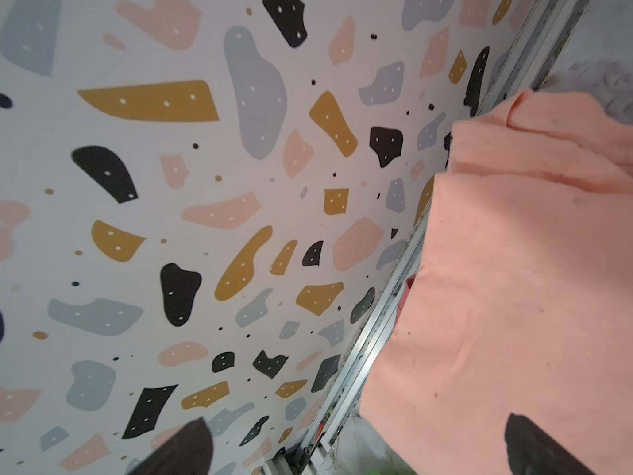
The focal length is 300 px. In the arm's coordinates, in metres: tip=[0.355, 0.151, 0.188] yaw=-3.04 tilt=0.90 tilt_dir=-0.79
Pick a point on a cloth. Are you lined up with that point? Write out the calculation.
Cloth: pixel (596, 308)
Going straight down, the gripper lands at: (474, 382)
Gap right in the picture ~ 0.065 m
Gap up in the picture ~ 0.041 m
Picture right, in the arm's axes = (cos(yaw), sin(yaw)) = (cos(-3.04), sin(-3.04)) = (-0.995, -0.101)
Picture up, in the arm's axes = (-sin(yaw), cos(yaw)) = (0.101, -0.995)
Move = gap right * picture right + gap up * picture up = 0.065 * (-0.995, -0.101) + 0.041 * (0.101, -0.995) = (-0.061, -0.047) m
Goal = tip + move = (0.355, 0.151) + (-0.061, -0.047) = (0.294, 0.104) m
Distance to move = sqrt((-0.061)**2 + (-0.047)**2) = 0.077 m
Lined up (within 0.02 m)? 0.077 >= 0.02, so no
